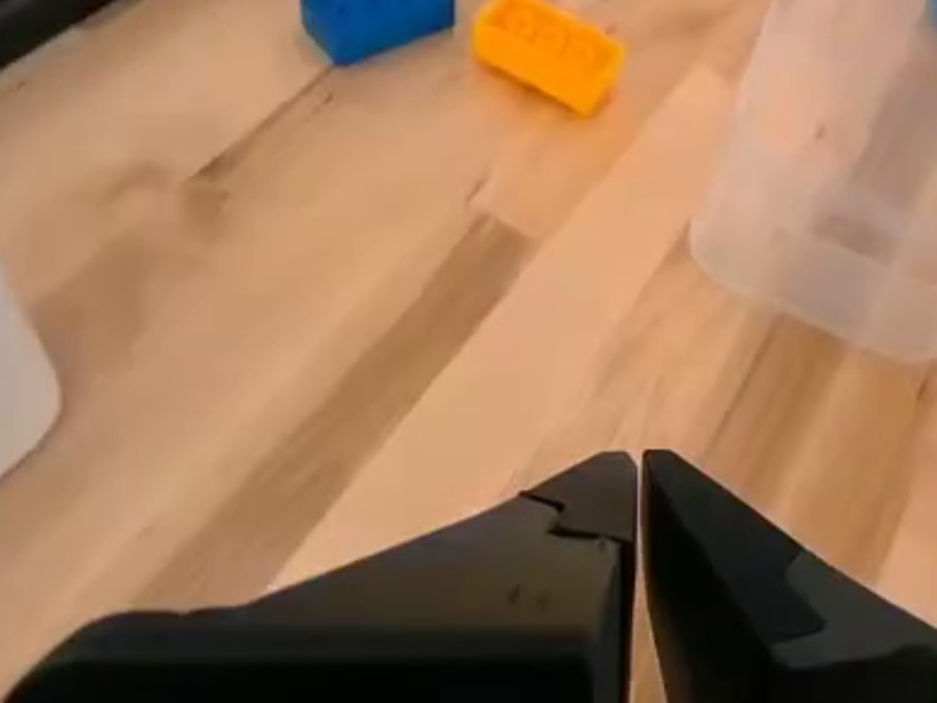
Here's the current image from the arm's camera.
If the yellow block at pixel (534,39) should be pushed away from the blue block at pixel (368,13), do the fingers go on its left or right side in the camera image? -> Left.
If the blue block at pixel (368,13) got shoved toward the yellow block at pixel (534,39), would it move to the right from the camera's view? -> Yes.
